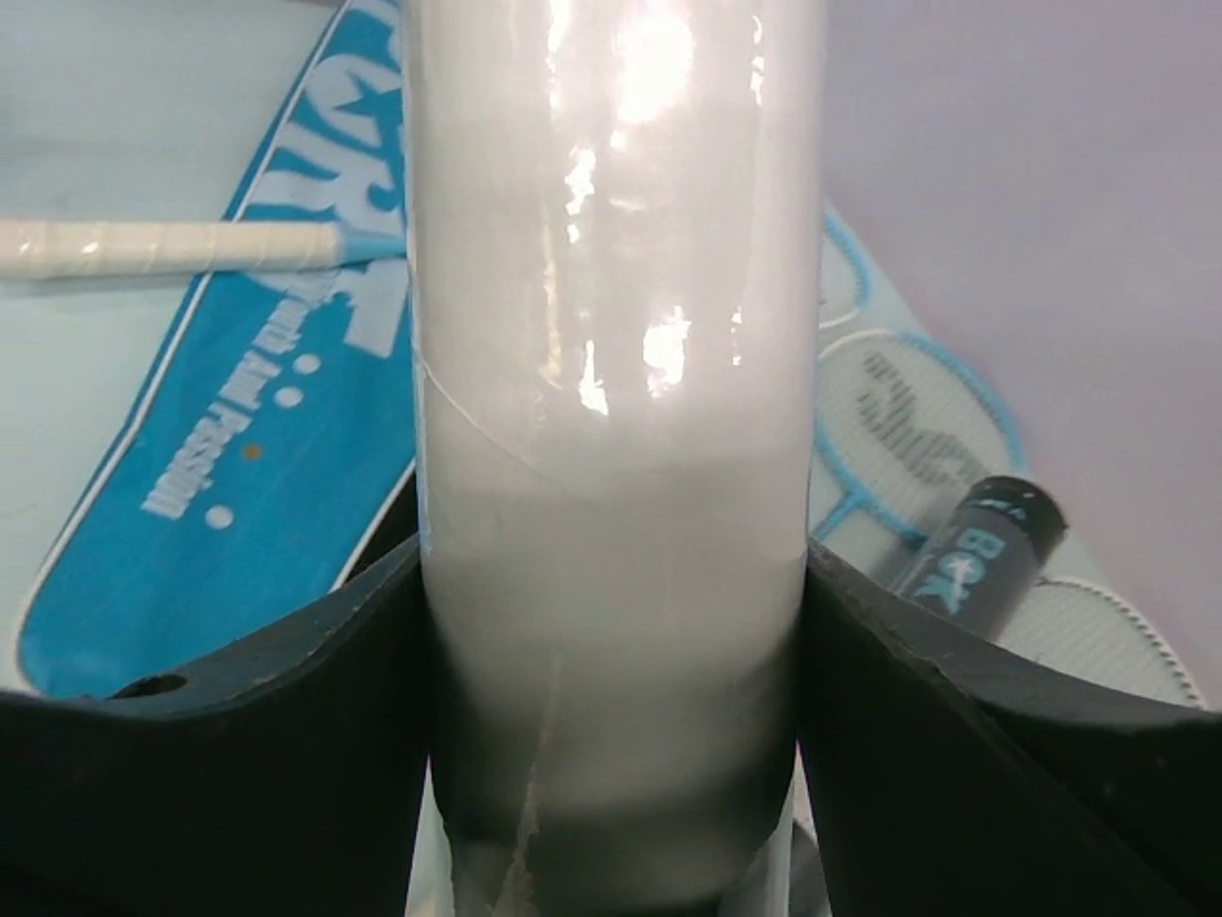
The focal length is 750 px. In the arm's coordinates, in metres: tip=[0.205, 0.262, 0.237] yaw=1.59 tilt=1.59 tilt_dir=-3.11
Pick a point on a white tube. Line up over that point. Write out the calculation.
White tube: at (617, 209)
Spot straight below the gripper: (613, 547)
Gap right in the picture ≈ -0.030 m
Gap up in the picture ≈ -0.003 m
Picture right, in the arm's axes = (cos(yaw), sin(yaw)) = (cos(1.59), sin(1.59)) = (-0.019, 1.000)
Picture up, in the arm's axes = (-sin(yaw), cos(yaw)) = (-1.000, -0.019)
Move = gap right × picture right + gap up × picture up = -0.030 × (-0.019, 1.000) + (-0.003) × (-1.000, -0.019) = (0.004, -0.030) m
Goal = tip + move = (0.205, 0.262) + (0.004, -0.030) = (0.209, 0.232) m
Distance to move = √(0.004² + (-0.030)²) = 0.030 m
Lined up before the move (within 0.02 m)? 0.030 ≥ 0.02, so no
